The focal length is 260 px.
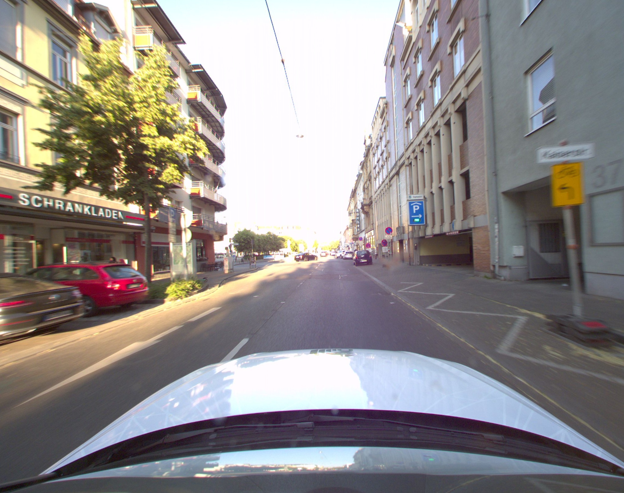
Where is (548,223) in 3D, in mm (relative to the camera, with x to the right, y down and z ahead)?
(8591, -822, 9078)

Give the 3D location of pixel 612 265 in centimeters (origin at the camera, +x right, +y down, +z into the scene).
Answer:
(671, 42, 548)

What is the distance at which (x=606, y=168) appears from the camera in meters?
5.52

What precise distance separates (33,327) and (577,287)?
42.0 feet

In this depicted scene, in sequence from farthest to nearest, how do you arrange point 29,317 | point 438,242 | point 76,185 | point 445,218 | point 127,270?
point 438,242 > point 445,218 > point 76,185 > point 127,270 > point 29,317

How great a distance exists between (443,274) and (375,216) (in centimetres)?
2581

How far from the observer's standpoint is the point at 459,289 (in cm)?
864

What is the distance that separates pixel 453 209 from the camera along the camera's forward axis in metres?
13.7

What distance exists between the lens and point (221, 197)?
27430 millimetres

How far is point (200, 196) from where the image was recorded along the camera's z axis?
23.8m

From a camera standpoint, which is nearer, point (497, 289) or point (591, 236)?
point (591, 236)

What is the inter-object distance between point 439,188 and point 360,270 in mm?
8569

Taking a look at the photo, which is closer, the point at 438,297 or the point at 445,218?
the point at 438,297

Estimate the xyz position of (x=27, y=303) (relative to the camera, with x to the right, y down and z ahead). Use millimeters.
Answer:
(-5324, 1065, 5285)

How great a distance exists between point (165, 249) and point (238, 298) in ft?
46.9

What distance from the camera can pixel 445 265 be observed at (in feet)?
57.6

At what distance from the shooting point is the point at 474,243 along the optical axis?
11.4 m

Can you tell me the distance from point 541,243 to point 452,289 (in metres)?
3.84

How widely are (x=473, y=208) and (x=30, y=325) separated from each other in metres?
14.2

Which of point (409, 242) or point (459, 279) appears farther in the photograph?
point (409, 242)

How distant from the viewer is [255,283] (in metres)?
14.1

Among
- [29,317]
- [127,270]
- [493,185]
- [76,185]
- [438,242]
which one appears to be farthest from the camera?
[438,242]

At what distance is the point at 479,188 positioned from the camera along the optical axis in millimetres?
10878
